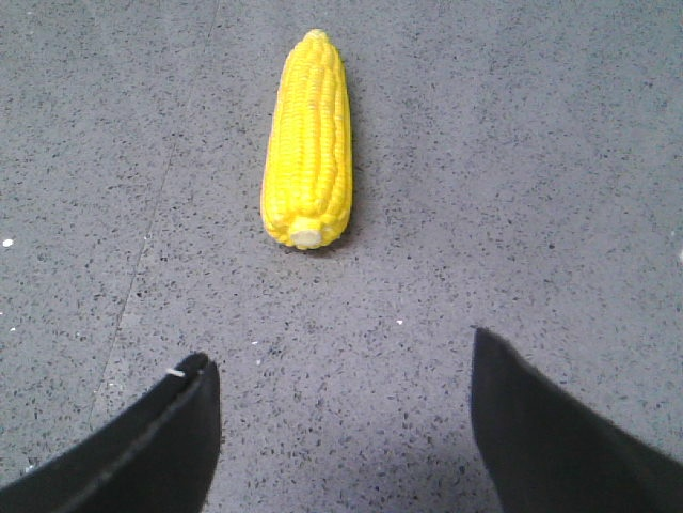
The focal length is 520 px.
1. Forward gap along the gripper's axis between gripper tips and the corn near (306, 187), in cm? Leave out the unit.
17.0
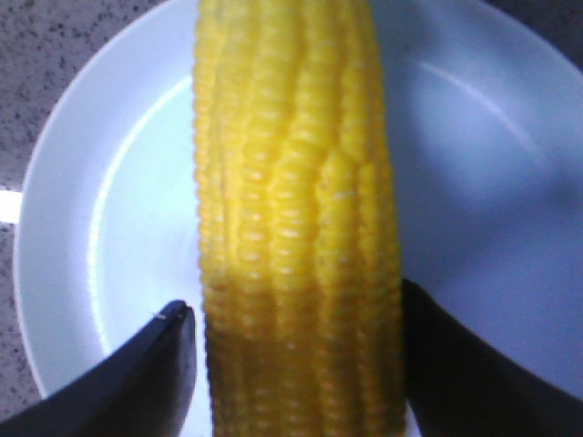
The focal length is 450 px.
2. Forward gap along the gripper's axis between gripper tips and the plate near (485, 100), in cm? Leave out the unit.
2.2
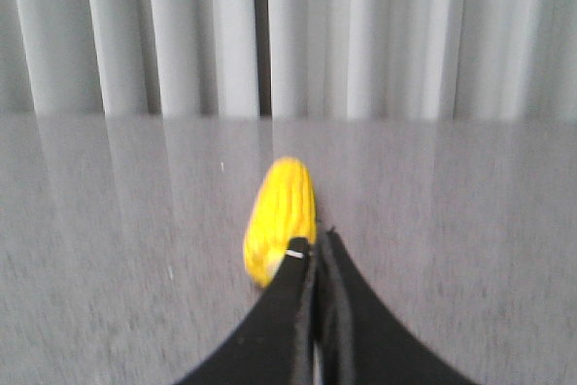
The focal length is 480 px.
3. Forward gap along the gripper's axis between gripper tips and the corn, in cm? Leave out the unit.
20.1
